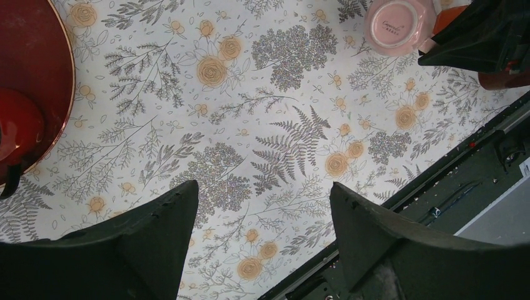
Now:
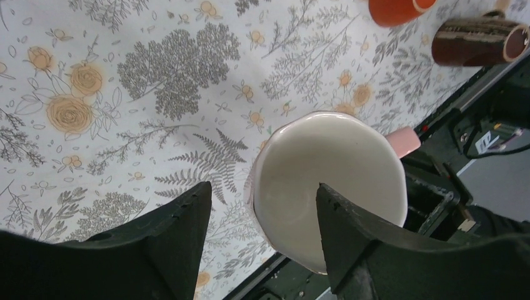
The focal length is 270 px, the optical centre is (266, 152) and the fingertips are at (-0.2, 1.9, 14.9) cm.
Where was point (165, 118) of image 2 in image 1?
[275, 88]
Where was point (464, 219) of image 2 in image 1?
out of view
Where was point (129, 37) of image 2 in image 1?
[265, 24]
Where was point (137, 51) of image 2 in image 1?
[268, 35]
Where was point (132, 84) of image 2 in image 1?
[259, 58]
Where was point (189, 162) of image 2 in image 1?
[284, 130]
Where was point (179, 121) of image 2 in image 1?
[285, 93]
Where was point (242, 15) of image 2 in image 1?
[342, 23]
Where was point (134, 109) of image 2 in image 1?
[255, 76]
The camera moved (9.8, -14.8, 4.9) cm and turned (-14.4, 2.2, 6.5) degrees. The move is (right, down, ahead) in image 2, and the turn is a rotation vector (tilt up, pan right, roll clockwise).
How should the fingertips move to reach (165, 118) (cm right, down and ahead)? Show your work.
Same point in image 1: (275, 88)
Lens distortion: small
With the camera's turn undone = (275, 88) rotated by (14.4, -2.2, -6.5) degrees = (253, 10)
Disparity in y = 10 - 118 = -108 px
Pixels from centre = 10 - 152 = -142 px
Depth = (focal length · move down - pixels from centre · move ahead) / disparity = (270 · (-14.8) - (-142) · 4.9) / (-108) = (-3996 - (-695.8)) / (-108) = -3300.2 / (-108) = 30.6 cm
Right of the camera = (x - centre x) · depth / focal length = (165 - 266) · 30.6 / 270 = -11.4 cm
Down from the camera = (y - centre y) · depth / focal length = (118 - 152) · 30.6 / 270 = -3.9 cm
Offset = (right, down, depth) - fingertips = (-11.4, -3.9, 30.6) - (-0.2, 1.9, 14.9) = (-11.2, -5.8, 15.7) cm
Would closing now pinch that exact spot? no
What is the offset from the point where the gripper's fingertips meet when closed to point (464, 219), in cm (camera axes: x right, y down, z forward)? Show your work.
Same point in image 1: out of view, so can't triangulate
Depth by eye ≈ 17.5 cm
Right of the camera ≈ 13.0 cm
Down from the camera ≈ 4.4 cm
Offset = (right, down, depth) - fingertips = (13.0, 4.4, 17.5) - (-0.2, 1.9, 14.9) = (13.2, 2.5, 2.6) cm
Would closing now pinch that exact spot? no
